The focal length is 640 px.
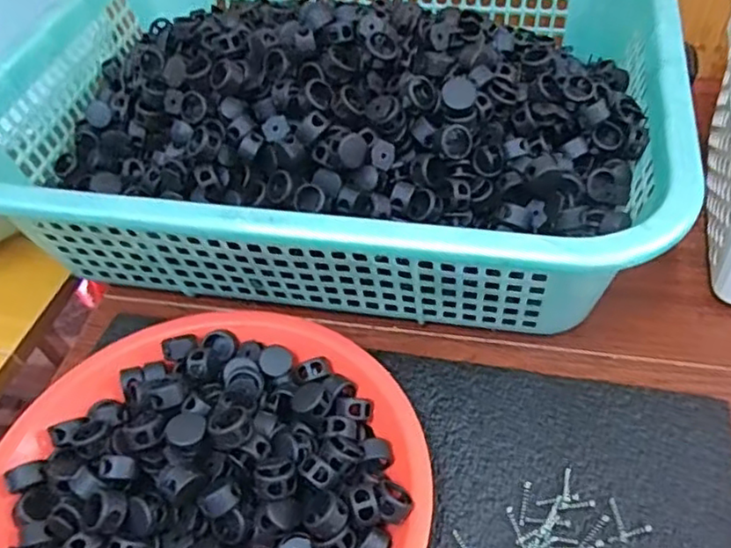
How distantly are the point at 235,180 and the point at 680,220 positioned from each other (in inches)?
8.78

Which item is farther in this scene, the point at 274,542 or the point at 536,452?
the point at 536,452

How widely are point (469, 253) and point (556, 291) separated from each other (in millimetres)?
56

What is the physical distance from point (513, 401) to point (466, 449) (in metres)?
0.037

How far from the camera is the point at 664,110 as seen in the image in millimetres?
318

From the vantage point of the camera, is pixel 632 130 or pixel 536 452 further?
pixel 632 130

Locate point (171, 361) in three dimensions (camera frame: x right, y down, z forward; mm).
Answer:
(-97, 45, 328)

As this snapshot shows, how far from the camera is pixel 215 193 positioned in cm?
35.2

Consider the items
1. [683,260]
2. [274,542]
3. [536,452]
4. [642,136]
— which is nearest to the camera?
[274,542]

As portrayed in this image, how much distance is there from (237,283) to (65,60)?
0.197 m

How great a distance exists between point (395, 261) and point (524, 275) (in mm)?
63

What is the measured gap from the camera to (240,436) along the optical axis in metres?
0.263

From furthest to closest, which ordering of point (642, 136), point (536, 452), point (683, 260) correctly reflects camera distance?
point (683, 260) → point (642, 136) → point (536, 452)

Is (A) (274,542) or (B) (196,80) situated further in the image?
(B) (196,80)

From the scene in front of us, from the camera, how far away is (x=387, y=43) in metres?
0.348

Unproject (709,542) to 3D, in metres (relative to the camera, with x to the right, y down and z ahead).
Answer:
(0.151, 0.118, 0.263)

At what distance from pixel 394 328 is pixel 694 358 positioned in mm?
169

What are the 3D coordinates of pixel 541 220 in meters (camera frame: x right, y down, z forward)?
(0.090, -0.027, 0.324)

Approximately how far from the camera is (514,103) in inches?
13.38

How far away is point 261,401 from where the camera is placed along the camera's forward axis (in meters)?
0.294

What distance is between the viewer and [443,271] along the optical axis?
1.016 ft

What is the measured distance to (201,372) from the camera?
31.3 centimetres

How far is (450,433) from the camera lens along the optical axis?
0.311 metres
